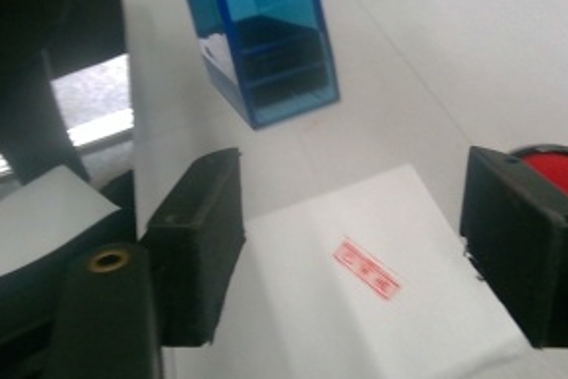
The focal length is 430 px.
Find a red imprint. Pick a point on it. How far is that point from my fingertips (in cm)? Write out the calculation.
Where the fingertips would meet: at (348, 180), depth ≈ 11.2 cm
Red imprint: at (348, 255), depth ≈ 21.7 cm
Forward = object depth - fingertip depth = 21.7 - 11.2 = 10.5 cm
Right of the fingertips ≈ 0.8 cm
Down from the fingertips ≈ 4.4 cm
Straight-line distance = √(forward² + right² + down²) = √(10.5² + 0.8² + 4.4²) = 11.4 cm
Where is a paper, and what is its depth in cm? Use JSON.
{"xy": [14, 231], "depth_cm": 28.0}
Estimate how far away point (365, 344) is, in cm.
18.9
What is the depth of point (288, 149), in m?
0.269
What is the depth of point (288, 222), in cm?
23.5
